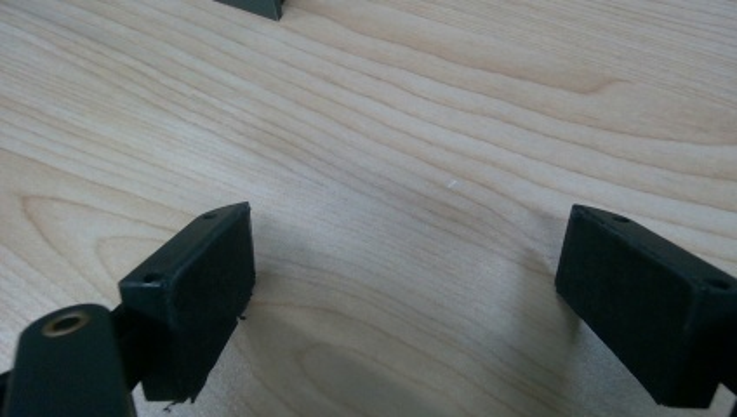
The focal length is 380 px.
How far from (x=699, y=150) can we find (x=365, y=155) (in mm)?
107

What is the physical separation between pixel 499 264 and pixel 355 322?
4.2 centimetres

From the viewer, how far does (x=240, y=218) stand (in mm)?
83

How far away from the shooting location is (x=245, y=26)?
0.150 m

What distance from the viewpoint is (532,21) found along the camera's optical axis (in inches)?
5.90

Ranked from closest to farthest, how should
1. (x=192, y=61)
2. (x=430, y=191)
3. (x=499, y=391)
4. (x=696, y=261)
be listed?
(x=696, y=261) → (x=499, y=391) → (x=430, y=191) → (x=192, y=61)

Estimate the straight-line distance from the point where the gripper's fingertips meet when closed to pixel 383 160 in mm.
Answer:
23

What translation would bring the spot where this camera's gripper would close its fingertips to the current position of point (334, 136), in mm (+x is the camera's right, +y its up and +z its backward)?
(-20, 30, -12)

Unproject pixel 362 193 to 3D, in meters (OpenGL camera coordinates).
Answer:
(-0.002, 0.004, -0.114)

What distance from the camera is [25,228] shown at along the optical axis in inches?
4.32

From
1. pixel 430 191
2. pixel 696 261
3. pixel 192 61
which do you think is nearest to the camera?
pixel 696 261

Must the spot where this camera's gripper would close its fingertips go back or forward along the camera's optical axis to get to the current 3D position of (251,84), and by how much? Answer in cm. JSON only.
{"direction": "forward", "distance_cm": 2.3}

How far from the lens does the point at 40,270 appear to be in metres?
0.104

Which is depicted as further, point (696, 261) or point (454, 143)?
point (454, 143)

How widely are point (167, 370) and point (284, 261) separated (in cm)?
4.6

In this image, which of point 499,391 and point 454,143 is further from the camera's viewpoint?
point 454,143

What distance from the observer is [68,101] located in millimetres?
132

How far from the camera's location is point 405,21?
0.493 feet

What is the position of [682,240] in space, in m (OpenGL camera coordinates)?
(0.089, -0.009, -0.106)

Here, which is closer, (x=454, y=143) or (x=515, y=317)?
(x=515, y=317)

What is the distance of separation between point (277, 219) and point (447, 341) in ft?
0.189

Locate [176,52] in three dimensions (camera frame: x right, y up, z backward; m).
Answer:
(-0.073, 0.059, -0.143)

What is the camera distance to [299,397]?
3.50 inches

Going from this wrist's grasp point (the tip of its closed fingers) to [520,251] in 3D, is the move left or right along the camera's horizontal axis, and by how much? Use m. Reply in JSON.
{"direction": "right", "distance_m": 0.034}

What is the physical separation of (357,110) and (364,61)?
2.4cm

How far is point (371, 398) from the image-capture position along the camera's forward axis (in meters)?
0.089

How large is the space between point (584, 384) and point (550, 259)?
0.104 ft
